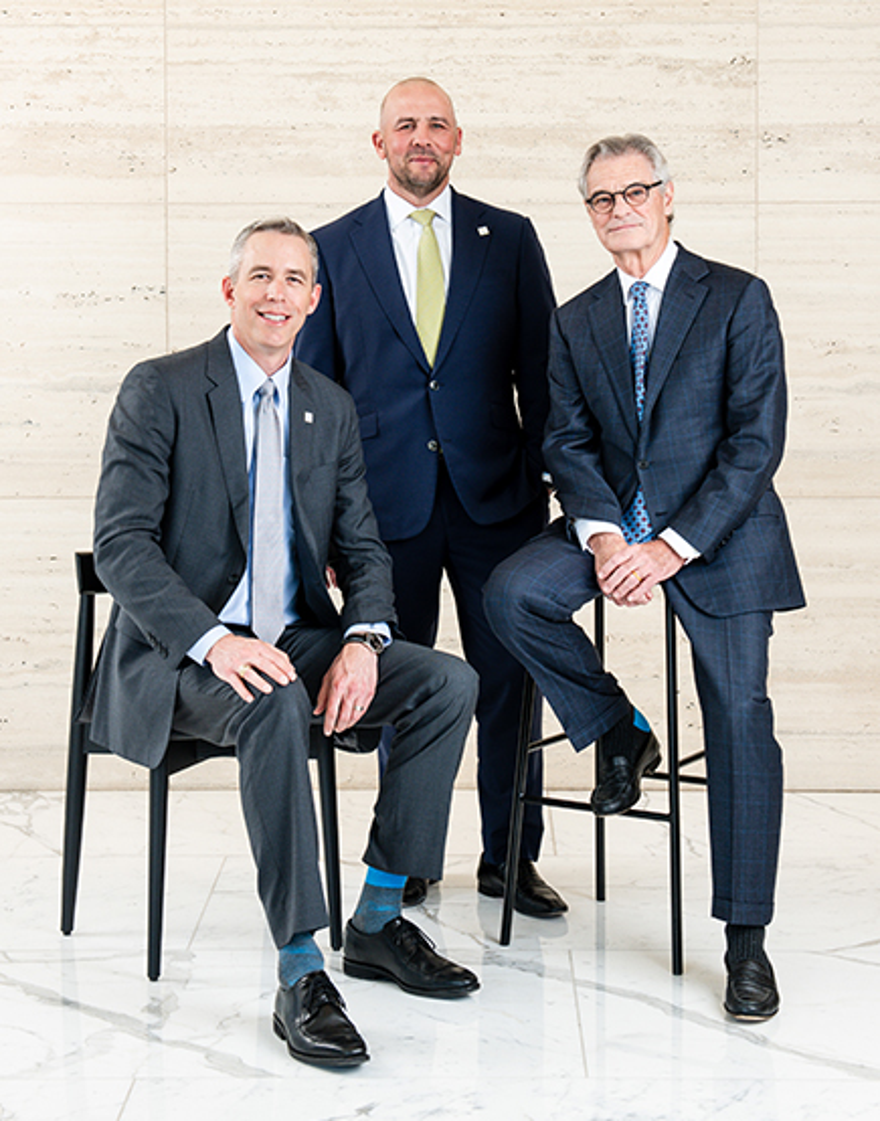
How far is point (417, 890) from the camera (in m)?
3.014
